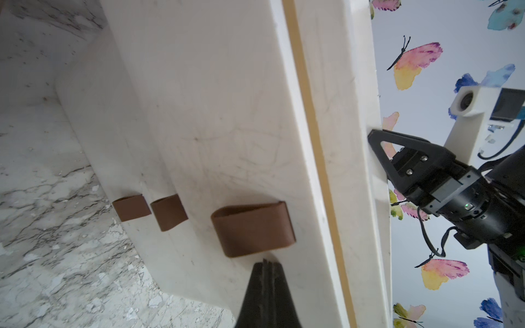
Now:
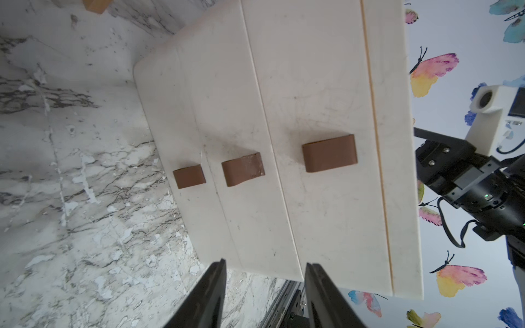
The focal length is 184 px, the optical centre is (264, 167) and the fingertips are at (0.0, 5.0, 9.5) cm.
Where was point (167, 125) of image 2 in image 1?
[102, 148]
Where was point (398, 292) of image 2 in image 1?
out of view
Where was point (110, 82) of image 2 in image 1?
[21, 101]
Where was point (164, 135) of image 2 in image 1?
[101, 160]
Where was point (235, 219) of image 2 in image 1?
[187, 254]
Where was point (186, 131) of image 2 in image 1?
[122, 157]
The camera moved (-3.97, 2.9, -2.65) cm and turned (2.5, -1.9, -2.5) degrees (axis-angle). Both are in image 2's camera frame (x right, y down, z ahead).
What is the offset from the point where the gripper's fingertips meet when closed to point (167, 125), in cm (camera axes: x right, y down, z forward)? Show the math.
Same point in image 1: (102, 148)
Lens distortion: small
With the camera's turn undone = (102, 148) rotated by (-2.5, 1.9, 2.5) degrees = (114, 150)
Shift in x = 114 - 167 = -53 px
Pixels from centre = 114 - 264 = -150 px
Depth = (focal length * move right - pixels from centre * move ahead) / shift = (184 * (-3.97) - (-150) * (-2.65)) / (-53) = (-730.48 - 397.5) / (-53) = -1127.98 / (-53) = 21.3 cm
Right of the camera: about -11.3 cm
Down from the camera: about -4.5 cm
From the fingertips = (right, down, depth) - fingertips = (-11.3, -4.5, 21.3) - (0.0, 5.0, 9.5) = (-11.3, -9.5, 11.8) cm
Between the fingers? no
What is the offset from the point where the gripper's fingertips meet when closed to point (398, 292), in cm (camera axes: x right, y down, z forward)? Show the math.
Same point in image 1: out of view, so can't triangulate
Depth: about 14.9 cm
Right of the camera: about 10.8 cm
Down from the camera: about 9.5 cm
From the fingertips = (right, down, depth) - fingertips = (10.8, 9.5, 14.9) - (0.0, 5.0, 9.5) = (10.8, 4.5, 5.4) cm
Between the fingers? no
